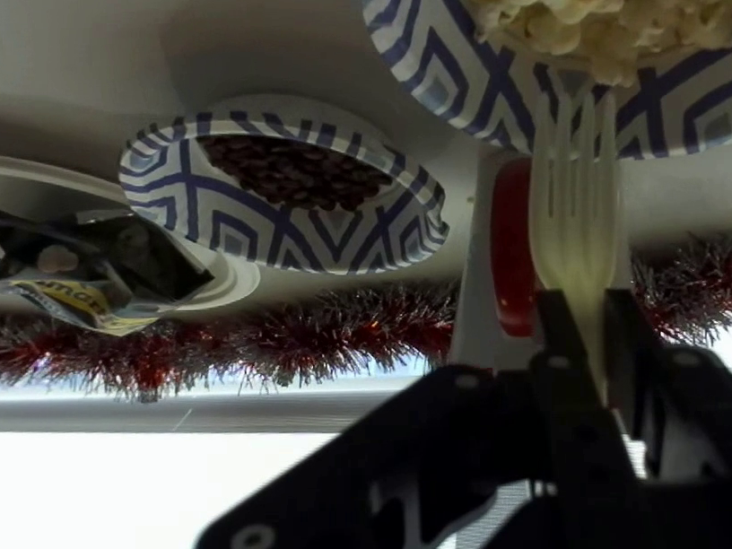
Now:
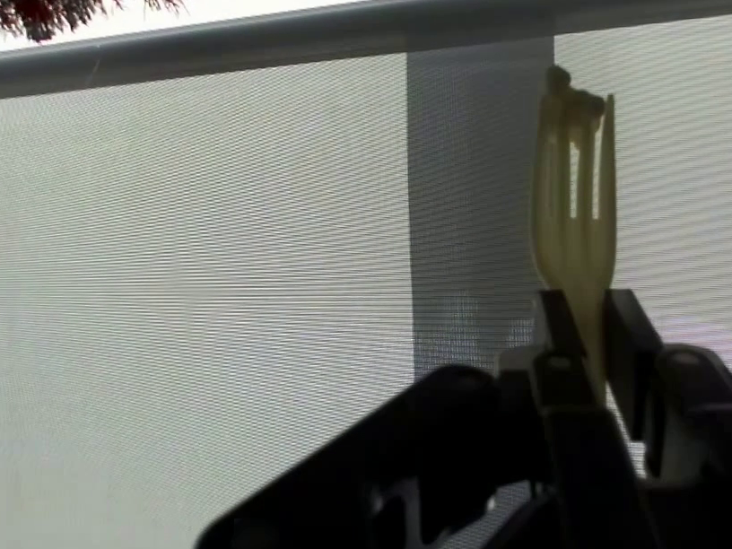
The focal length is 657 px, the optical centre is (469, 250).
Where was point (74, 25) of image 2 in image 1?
[179, 392]
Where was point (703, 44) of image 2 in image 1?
out of view
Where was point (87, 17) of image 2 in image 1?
[192, 387]
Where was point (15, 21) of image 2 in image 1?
[131, 385]
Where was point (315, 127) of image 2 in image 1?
hidden
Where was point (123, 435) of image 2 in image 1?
out of view
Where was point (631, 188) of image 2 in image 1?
out of view
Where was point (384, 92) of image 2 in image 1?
hidden
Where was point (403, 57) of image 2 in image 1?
hidden
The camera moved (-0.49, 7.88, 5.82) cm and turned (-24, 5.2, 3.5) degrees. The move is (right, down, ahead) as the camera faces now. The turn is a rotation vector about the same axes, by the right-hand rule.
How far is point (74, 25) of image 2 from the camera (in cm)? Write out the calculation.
Same point in image 1: (179, 392)
Lens distortion: small
With the camera's turn undone = (179, 392) rotated by (24, -5.2, -3.5) degrees = (108, 133)
Disparity in y = 133 - 25 = 108 px
Pixels from centre = 133 - 250 = -117 px
Depth = (focal length * move down - pixels from centre * move ahead) / disparity = (657 * 7.88 - (-117) * 5.82) / 108 = (5177.16 - (-680.94)) / 108 = 5858.1 / 108 = 54.2 cm
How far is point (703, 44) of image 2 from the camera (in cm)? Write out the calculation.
Same point in image 1: out of view, so can't triangulate
Depth ≈ 49.8 cm
